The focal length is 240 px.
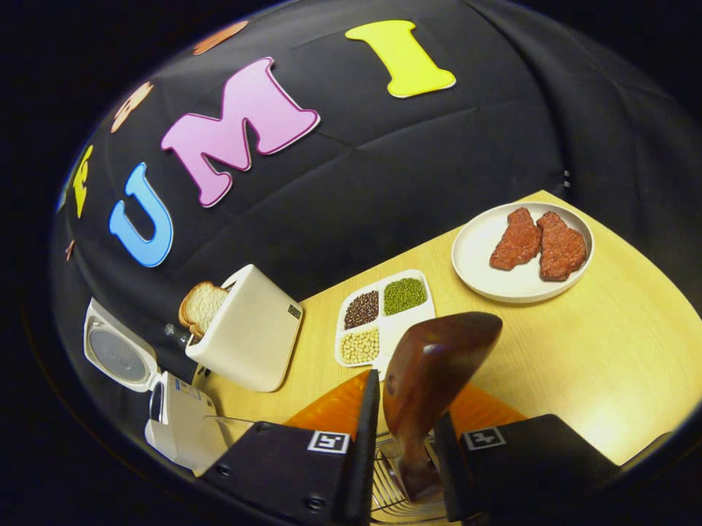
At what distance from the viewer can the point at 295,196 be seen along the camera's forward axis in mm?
483

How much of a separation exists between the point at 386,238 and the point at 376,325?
11.44 inches

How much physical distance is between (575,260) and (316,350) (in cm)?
39.7

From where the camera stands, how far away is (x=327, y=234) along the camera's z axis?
53.6cm

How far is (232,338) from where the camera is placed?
30.8 cm

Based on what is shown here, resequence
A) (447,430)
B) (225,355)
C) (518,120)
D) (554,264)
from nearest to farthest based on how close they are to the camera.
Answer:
1. (447,430)
2. (554,264)
3. (225,355)
4. (518,120)

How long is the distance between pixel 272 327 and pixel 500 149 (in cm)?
64.8

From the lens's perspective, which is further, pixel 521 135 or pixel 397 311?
pixel 521 135

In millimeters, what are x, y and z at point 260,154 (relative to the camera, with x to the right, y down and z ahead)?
(-208, -260, 426)

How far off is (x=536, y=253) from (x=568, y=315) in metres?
0.109

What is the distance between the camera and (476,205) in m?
0.489

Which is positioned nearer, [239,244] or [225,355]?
[225,355]

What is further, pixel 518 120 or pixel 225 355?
pixel 518 120

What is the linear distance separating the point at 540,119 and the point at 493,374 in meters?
0.668

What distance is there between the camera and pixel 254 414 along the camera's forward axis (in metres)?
0.312

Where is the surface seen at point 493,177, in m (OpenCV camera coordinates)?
(0.329, -0.239, 0.447)

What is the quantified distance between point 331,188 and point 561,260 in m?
0.439

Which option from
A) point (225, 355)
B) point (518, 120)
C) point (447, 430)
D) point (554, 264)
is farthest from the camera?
point (518, 120)

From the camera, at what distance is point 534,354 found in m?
0.153

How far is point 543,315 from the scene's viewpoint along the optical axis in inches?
6.88

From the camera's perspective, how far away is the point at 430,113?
0.373m

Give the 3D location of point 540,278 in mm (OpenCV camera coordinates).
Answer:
(218, 20, 205)

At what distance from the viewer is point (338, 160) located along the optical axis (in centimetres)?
44.0
